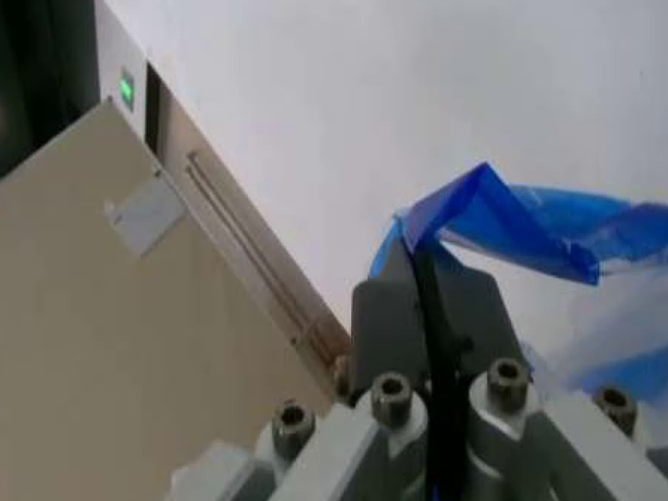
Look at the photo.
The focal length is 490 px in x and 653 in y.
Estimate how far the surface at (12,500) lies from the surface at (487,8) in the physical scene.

Measured point to point, the surface at (487,8) and the surface at (12,500) are 1.95 m apart.

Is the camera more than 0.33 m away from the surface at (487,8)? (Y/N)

Y

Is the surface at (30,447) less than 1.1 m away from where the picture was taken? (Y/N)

N

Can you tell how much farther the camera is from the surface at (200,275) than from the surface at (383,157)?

Relative to the surface at (383,157), the surface at (200,275) is further back by 1.41 m.

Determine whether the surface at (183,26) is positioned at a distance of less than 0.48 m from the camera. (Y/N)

N

